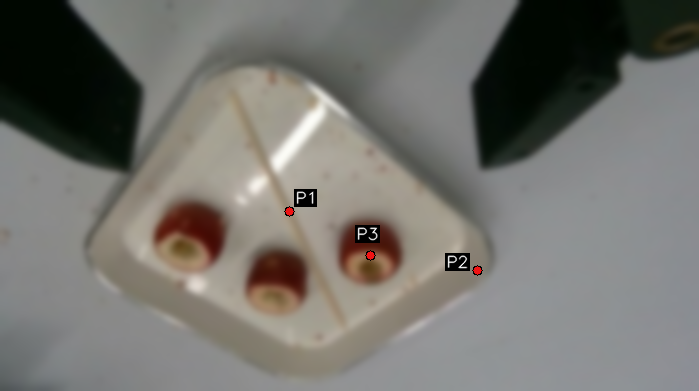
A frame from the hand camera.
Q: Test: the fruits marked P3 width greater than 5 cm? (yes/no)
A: no
